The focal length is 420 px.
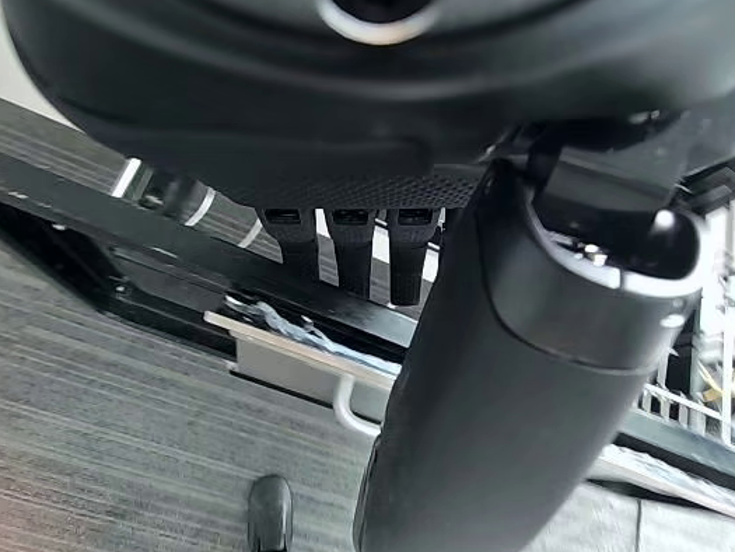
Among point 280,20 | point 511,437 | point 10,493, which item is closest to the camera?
point 280,20

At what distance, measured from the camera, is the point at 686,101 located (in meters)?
0.049

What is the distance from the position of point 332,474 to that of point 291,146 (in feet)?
2.397

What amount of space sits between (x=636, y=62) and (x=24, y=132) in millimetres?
919

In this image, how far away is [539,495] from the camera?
7.3cm

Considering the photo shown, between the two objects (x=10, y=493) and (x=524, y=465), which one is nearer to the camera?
(x=524, y=465)

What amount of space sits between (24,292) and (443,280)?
0.792m

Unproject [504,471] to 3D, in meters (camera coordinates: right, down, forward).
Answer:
(0.024, 0.034, 0.071)

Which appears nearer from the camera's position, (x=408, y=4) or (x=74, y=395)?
(x=408, y=4)

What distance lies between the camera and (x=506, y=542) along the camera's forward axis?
0.083 m

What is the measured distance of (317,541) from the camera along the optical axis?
670mm

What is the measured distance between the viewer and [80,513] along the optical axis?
23.96 inches

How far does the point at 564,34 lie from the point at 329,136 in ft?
0.104

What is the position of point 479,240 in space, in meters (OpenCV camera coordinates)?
(0.016, -0.005, 0.061)

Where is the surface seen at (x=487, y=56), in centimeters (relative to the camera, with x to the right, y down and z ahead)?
(1.4, -2.5, 4.9)

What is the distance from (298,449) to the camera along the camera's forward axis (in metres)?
0.700

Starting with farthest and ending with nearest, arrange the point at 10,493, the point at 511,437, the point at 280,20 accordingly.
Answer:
the point at 10,493 → the point at 511,437 → the point at 280,20

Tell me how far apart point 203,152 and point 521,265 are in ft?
0.155

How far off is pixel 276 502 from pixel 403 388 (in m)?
0.690

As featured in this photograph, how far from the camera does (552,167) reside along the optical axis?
0.054m

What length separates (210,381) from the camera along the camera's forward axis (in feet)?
2.274

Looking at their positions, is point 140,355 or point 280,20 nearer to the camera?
point 280,20

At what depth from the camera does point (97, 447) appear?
0.633m
